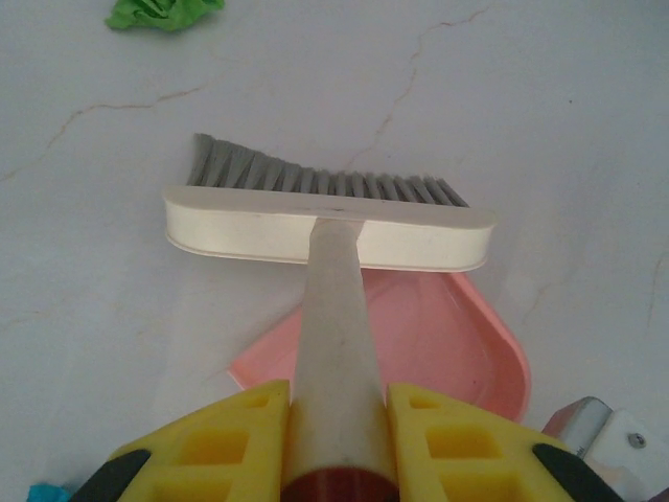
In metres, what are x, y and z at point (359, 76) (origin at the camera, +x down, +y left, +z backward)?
(-0.119, -0.016, -0.280)

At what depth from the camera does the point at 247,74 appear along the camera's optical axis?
0.259 meters

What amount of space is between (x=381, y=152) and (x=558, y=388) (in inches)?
8.24

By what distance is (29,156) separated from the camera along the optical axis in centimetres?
22.0

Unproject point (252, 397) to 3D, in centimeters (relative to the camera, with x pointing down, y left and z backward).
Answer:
(3.0, 1.7, -8.4)

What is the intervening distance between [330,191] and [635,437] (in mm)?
175

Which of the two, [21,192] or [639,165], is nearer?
[21,192]

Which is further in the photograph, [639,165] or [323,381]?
[639,165]

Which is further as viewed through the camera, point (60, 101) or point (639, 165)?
point (639, 165)

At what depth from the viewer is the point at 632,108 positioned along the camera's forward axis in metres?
0.347

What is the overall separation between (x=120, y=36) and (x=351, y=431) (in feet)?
0.865

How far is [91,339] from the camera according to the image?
21.6 cm

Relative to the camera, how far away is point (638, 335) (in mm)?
317

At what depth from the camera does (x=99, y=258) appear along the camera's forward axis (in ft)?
0.730

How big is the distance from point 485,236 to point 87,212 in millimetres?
209

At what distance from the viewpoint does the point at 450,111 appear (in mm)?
297

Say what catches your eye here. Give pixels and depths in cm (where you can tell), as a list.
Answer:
- green scrap [162,14]
- brush [329,224]: 17.7 cm

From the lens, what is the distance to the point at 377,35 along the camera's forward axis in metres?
0.289
